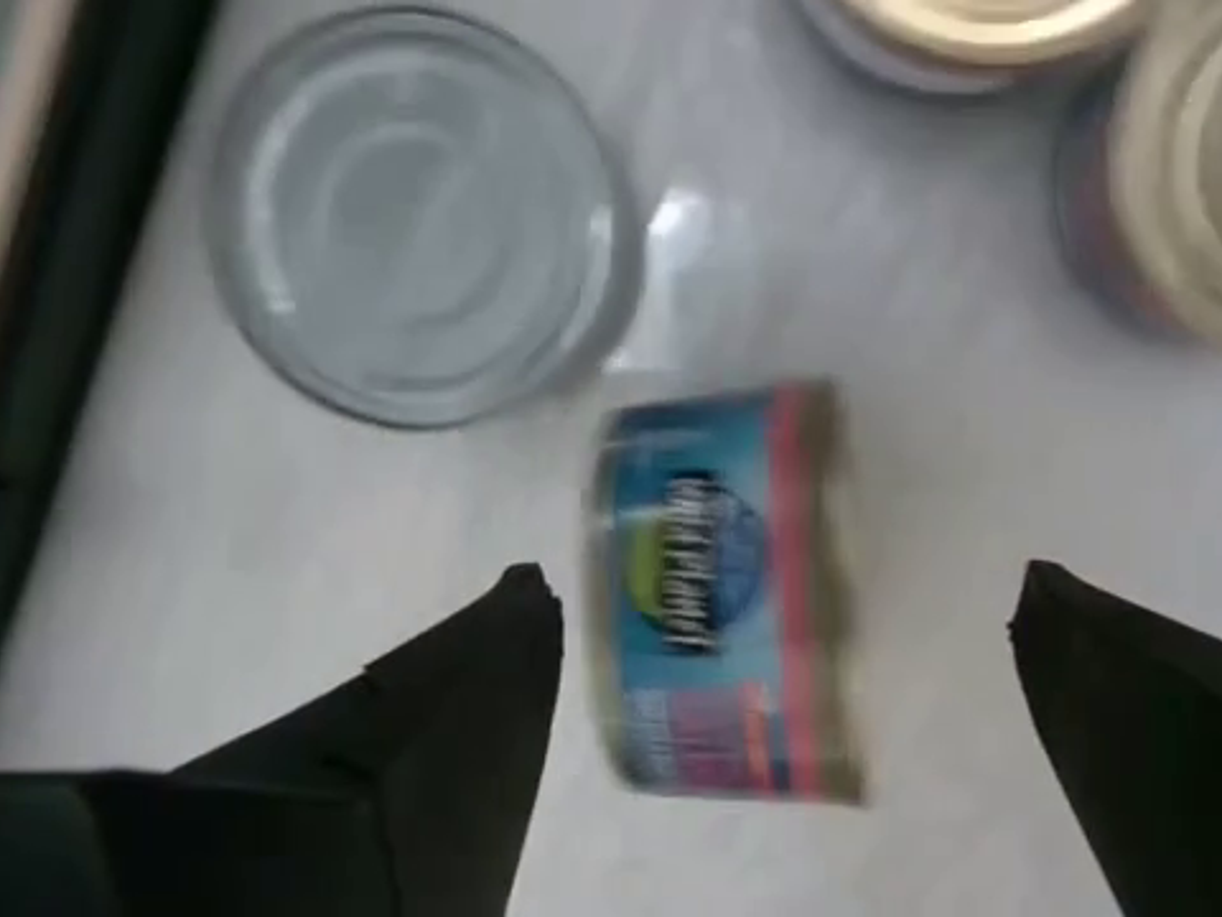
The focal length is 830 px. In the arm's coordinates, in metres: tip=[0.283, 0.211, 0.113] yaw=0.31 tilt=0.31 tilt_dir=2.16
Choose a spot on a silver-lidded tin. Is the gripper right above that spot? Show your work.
Silver-lidded tin: at (418, 243)
Where the gripper would land: (786, 586)
Error right in the image: about -0.088 m
Error up in the image: about 0.069 m
Image right, in the arm's axes = (cos(yaw), sin(yaw)) = (cos(0.31), sin(0.31)) = (0.952, 0.305)
Image up, in the arm's axes = (-sin(yaw), cos(yaw)) = (-0.305, 0.952)
Move = error right * image right + error up * image up = -0.088 * (0.952, 0.305) + 0.069 * (-0.305, 0.952) = (-0.105, 0.039) m
Goal = tip + move = (0.283, 0.211) + (-0.105, 0.039) = (0.178, 0.250) m
Length of the move = sqrt((-0.105)^2 + 0.039^2) = 0.112 m
Lined up (within 0.02 m)? 0.112 >= 0.02, so no
